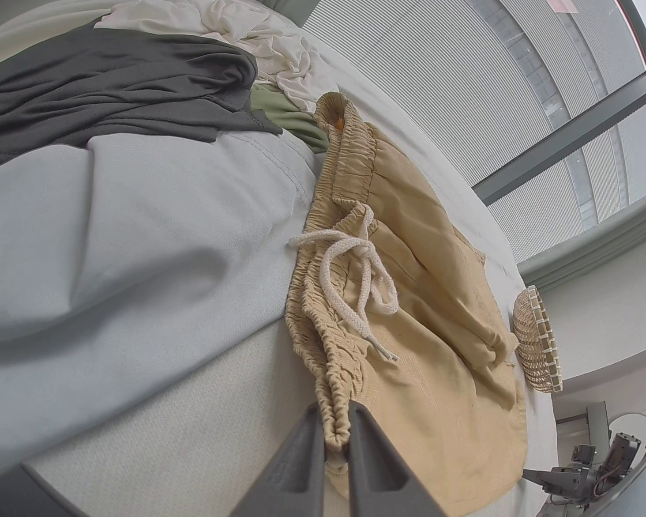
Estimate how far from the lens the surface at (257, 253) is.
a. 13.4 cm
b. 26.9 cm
a
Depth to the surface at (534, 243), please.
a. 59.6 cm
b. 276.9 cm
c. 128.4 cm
c
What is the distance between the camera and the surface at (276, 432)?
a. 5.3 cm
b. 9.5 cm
b
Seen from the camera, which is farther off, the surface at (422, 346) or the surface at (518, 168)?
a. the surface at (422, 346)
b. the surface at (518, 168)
b
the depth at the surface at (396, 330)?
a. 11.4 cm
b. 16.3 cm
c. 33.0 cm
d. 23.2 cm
b
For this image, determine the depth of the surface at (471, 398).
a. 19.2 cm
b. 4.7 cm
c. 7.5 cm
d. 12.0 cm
a
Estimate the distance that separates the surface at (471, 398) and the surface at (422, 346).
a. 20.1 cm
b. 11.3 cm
b
